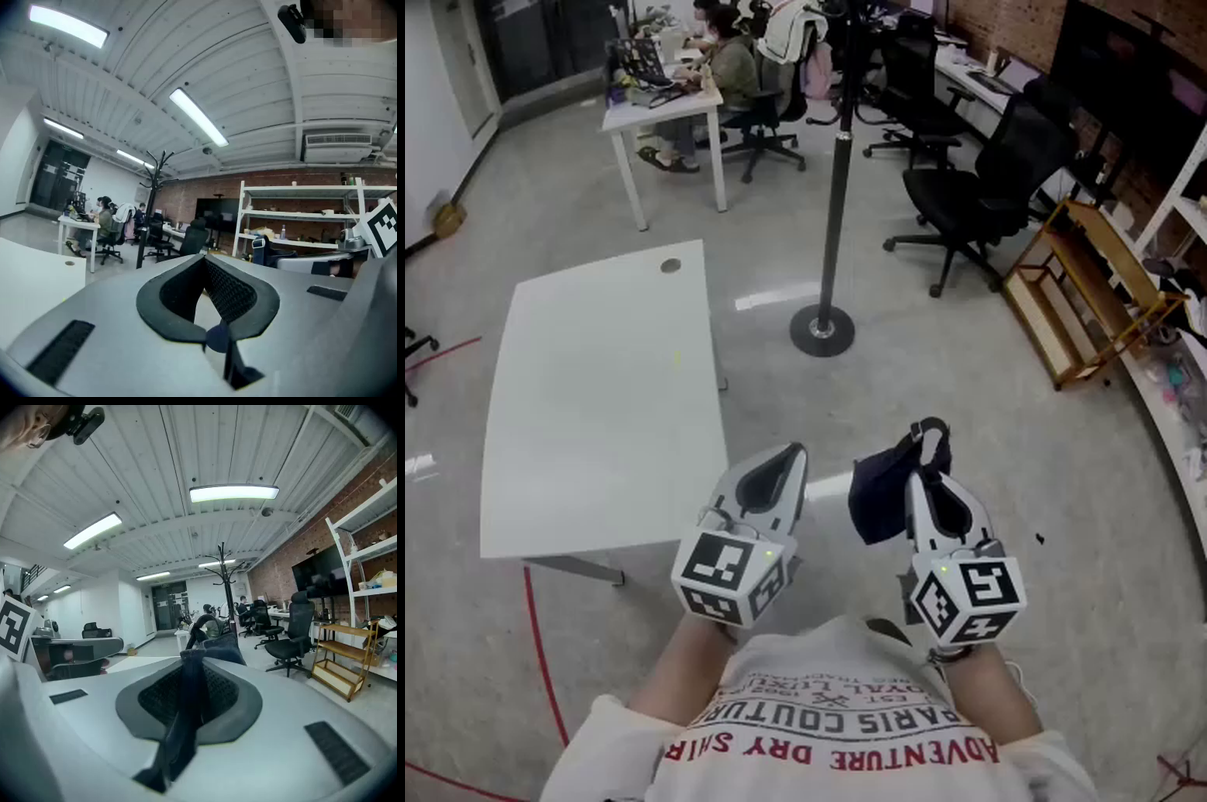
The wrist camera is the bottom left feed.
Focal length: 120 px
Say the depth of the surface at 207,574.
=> 5.120 meters, roughly.
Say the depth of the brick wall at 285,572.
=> 2.810 meters, roughly.
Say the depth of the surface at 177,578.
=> 5.097 meters, roughly.
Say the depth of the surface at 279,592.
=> 3.239 meters, roughly.
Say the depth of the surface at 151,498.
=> 1.370 meters, roughly.
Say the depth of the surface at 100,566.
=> 2.976 meters, roughly.
